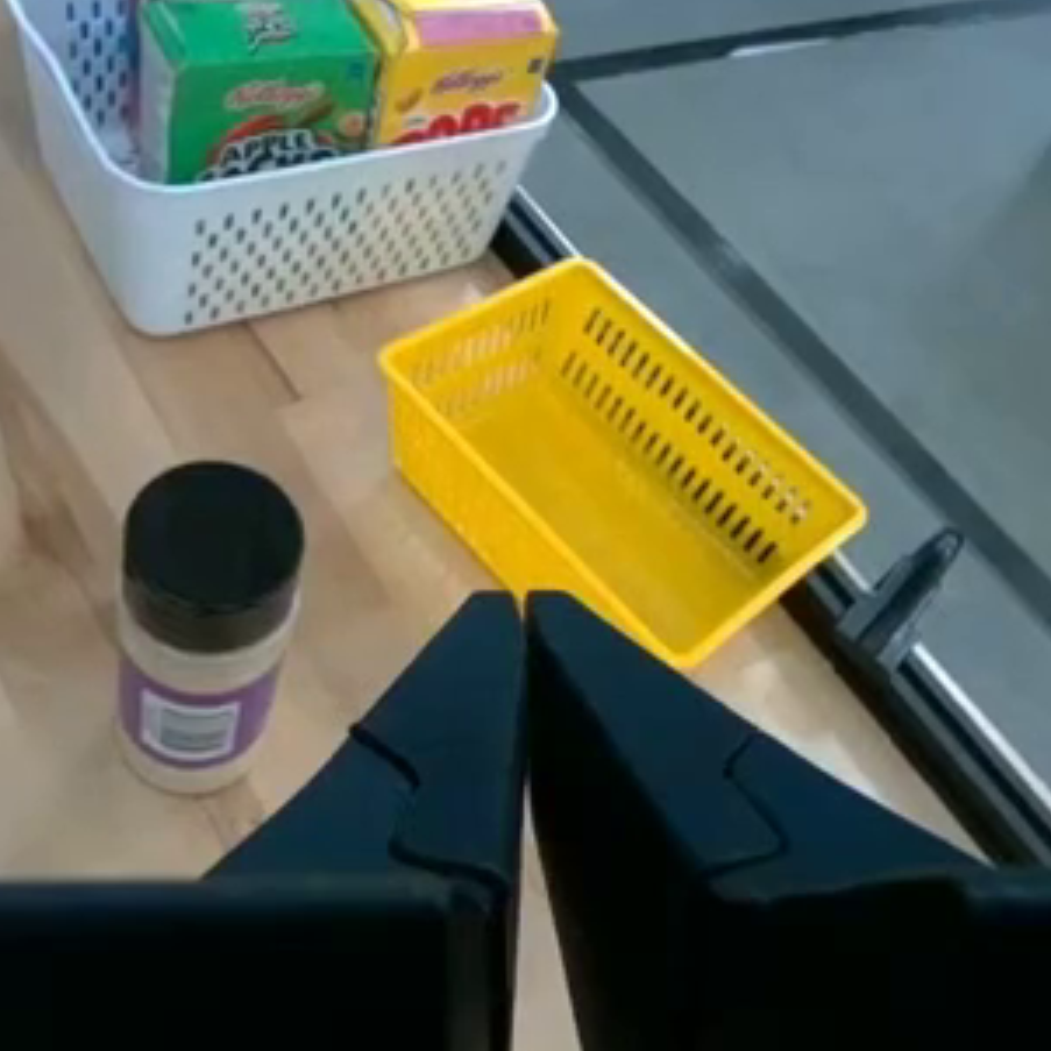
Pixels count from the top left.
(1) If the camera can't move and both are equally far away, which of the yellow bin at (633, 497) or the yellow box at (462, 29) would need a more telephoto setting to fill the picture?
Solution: the yellow box
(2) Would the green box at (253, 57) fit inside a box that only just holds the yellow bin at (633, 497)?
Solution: yes
